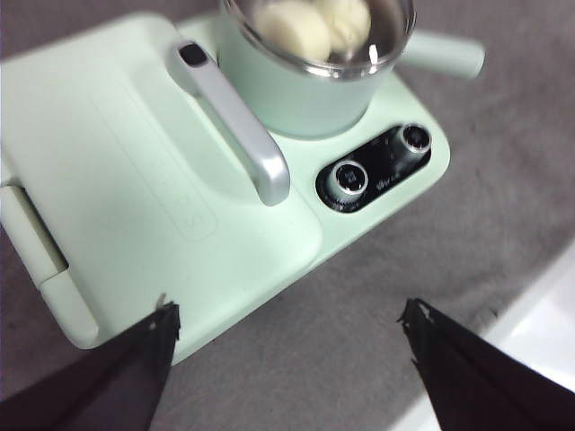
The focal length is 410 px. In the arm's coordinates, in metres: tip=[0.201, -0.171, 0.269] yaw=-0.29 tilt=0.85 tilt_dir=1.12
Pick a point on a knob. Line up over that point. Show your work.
Knob: at (348, 175)
Going straight down, the gripper lands at: (243, 386)
Offset right in the image: about 0.075 m
Offset up in the image: about 0.160 m
Image right, in the arm's axes = (cos(yaw), sin(yaw)) = (cos(-0.29), sin(-0.29)) = (0.958, -0.286)
Image up, in the arm's axes = (-sin(yaw), cos(yaw)) = (0.286, 0.958)
Move = offset right * image right + offset up * image up = 0.075 * (0.958, -0.286) + 0.160 * (0.286, 0.958) = (0.118, 0.132) m
New position = tip + move = (0.201, -0.171) + (0.118, 0.132) = (0.319, -0.039) m
Distance to move = sqrt(0.118^2 + 0.132^2) = 0.177 m
Lined up already (within 0.02 m)? 0.177 >= 0.02, so no
